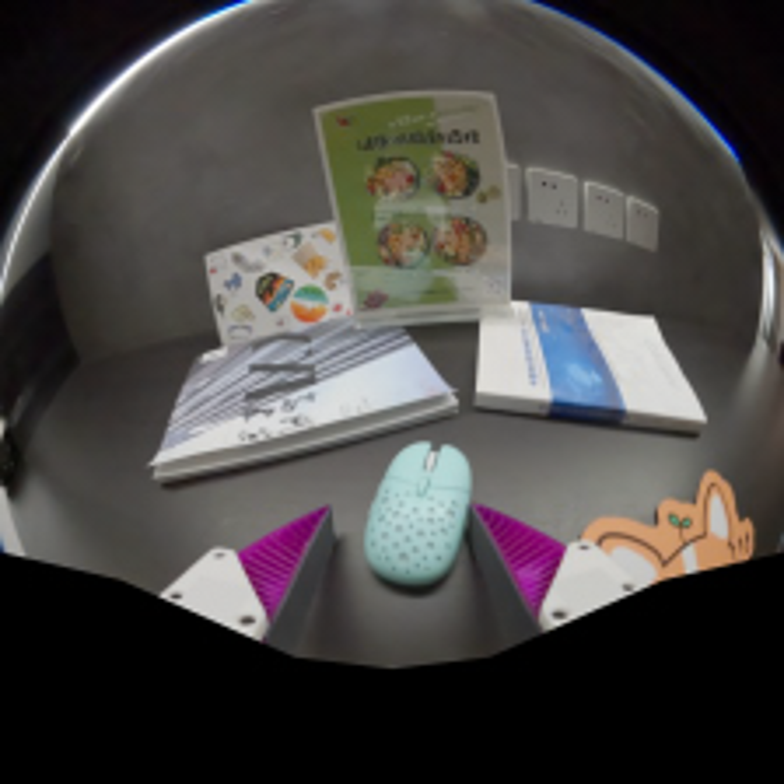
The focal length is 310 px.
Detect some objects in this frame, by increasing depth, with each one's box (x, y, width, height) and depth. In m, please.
light blue computer mouse: [364, 441, 108, 143]; 0.143 m
green food menu sign: [315, 91, 196, 231]; 0.291 m
white and blue book: [476, 301, 231, 133]; 0.292 m
gray and white book: [150, 318, 308, 165]; 0.312 m
white wall socket: [584, 182, 42, 56]; 0.330 m
white wall socket: [525, 168, 53, 60]; 0.335 m
white sticker-patterned card: [206, 224, 148, 122]; 0.402 m

